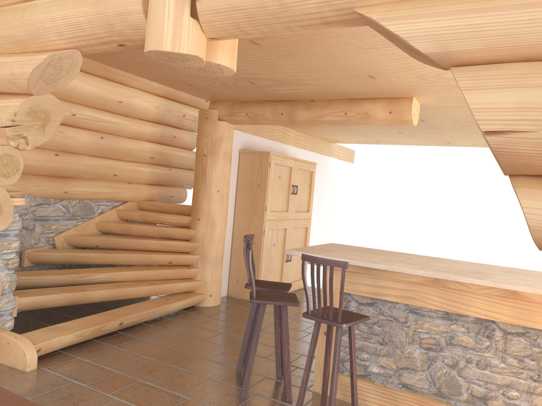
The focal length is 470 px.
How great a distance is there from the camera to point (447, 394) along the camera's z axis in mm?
3749

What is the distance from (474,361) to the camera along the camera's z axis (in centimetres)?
370

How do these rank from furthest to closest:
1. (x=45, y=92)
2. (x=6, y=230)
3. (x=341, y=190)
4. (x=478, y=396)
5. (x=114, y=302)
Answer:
(x=341, y=190) → (x=114, y=302) → (x=6, y=230) → (x=45, y=92) → (x=478, y=396)

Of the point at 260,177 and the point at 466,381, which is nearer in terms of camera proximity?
the point at 466,381

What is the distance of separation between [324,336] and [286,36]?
8.58 feet

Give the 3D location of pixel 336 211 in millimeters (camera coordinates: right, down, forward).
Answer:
(1655, 219, 11788)

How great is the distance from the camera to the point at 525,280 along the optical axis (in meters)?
3.66

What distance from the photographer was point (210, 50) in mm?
3252

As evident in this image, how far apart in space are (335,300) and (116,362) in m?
2.20

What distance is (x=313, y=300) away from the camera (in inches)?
141

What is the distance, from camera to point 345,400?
13.5 feet

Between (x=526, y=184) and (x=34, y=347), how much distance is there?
4.16 m

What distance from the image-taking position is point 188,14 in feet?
9.66

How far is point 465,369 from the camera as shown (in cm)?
370

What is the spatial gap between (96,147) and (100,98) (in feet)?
2.27

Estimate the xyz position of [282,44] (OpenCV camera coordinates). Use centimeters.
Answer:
(10, -135, 401)

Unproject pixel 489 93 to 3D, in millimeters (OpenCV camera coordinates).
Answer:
(948, -476, 2033)

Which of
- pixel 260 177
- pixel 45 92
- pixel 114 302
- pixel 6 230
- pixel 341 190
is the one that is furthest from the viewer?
pixel 341 190

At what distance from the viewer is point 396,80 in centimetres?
487

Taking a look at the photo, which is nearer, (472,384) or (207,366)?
(472,384)

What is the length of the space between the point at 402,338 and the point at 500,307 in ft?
2.68

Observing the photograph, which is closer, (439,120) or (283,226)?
(439,120)

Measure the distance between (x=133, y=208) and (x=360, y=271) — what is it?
460 centimetres
